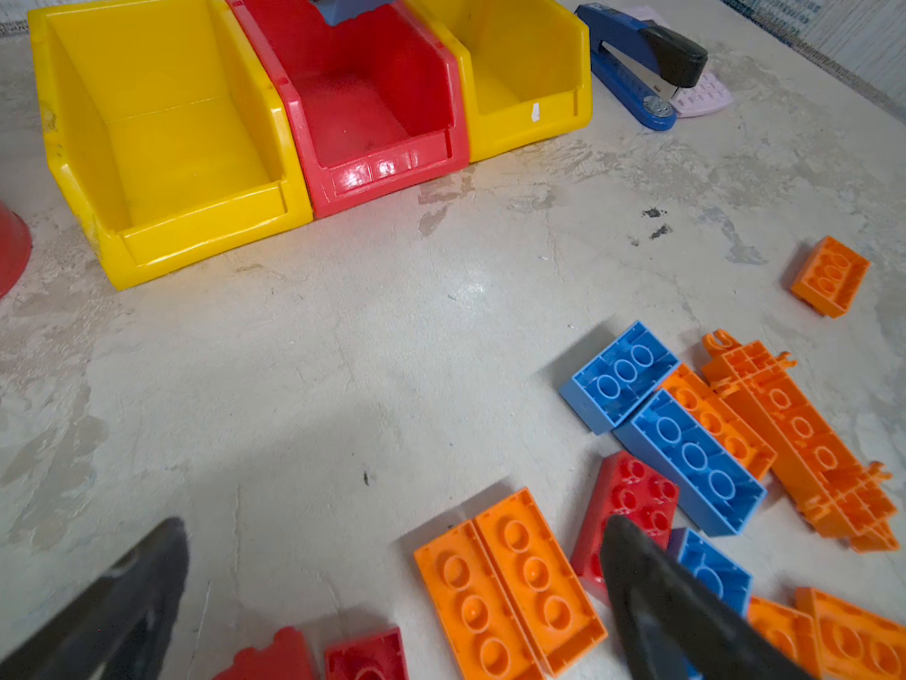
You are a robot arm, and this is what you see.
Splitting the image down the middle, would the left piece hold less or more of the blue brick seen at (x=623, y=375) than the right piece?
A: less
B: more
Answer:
A: less
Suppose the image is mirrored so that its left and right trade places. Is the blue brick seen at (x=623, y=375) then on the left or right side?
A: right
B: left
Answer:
B: left
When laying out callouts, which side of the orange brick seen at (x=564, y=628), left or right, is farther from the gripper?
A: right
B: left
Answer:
A: right
